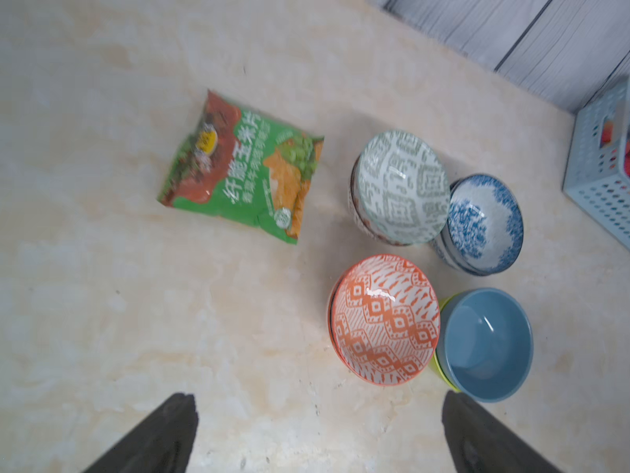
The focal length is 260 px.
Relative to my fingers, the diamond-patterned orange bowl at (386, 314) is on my right.
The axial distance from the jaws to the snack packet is 20.5 cm.
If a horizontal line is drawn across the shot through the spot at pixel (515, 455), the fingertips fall above it.
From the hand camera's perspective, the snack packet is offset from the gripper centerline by 3.8 cm up.
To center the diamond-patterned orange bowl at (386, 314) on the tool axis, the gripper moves 8.3 cm right and 9.9 cm down.
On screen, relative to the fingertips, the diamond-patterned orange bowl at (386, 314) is higher.
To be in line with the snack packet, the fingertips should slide 6.3 cm left.
